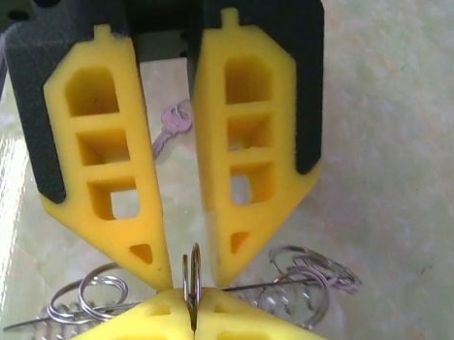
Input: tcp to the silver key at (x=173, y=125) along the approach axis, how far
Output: Around 8.5 inches.
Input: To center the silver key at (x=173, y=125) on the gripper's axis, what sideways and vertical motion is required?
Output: Left 0.5 inches, down 1.1 inches.
